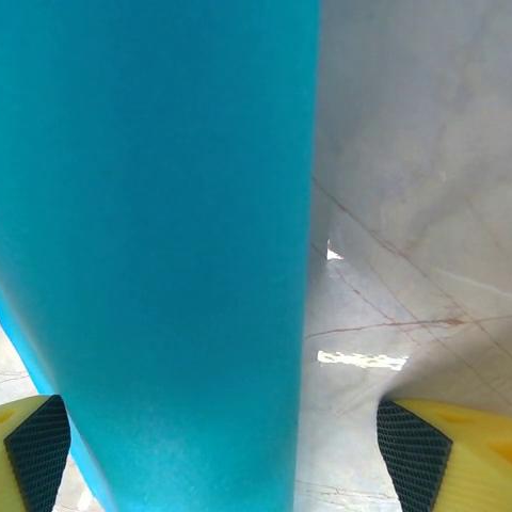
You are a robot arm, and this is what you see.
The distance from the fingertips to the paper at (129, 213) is 2.0 inches.
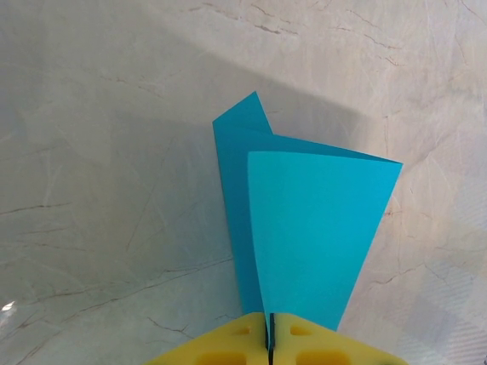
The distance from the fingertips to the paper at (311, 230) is 2.4 inches.
